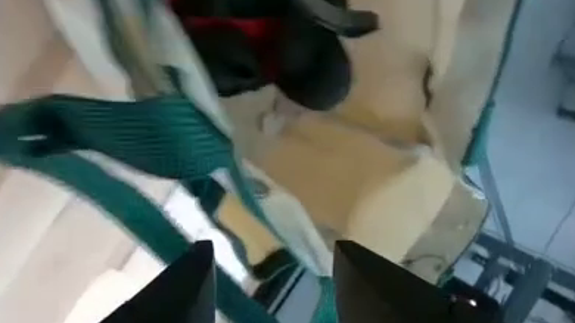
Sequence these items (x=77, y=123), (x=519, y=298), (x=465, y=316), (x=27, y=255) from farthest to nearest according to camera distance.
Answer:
(x=519, y=298), (x=27, y=255), (x=77, y=123), (x=465, y=316)

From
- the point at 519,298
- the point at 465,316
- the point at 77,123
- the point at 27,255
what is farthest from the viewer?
the point at 519,298

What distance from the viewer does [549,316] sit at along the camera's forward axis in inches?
106.72

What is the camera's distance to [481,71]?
18.6cm

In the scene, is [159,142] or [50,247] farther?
[50,247]

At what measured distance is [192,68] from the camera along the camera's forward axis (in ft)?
0.394

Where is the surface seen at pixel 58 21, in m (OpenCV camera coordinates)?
(-0.099, -0.061, 0.201)

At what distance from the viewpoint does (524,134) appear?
3.172 m

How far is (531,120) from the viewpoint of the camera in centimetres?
315.0

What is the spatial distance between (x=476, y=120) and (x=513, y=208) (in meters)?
3.731

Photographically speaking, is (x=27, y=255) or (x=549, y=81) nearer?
(x=27, y=255)

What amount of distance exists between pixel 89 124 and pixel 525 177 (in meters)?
3.770

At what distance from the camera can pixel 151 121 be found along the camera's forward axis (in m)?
0.112

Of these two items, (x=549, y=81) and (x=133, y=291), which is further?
(x=549, y=81)

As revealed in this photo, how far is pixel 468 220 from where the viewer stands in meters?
0.223

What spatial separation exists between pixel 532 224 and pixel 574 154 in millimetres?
633

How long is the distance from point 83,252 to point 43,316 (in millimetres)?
42

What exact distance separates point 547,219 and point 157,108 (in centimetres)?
467.0

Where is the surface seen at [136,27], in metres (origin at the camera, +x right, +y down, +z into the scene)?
(-0.039, -0.035, 0.123)

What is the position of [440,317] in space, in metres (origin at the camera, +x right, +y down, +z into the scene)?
(0.022, 0.023, 0.071)

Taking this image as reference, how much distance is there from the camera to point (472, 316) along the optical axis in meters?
0.072

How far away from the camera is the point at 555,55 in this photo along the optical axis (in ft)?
9.927

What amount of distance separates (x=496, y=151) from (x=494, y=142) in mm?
87
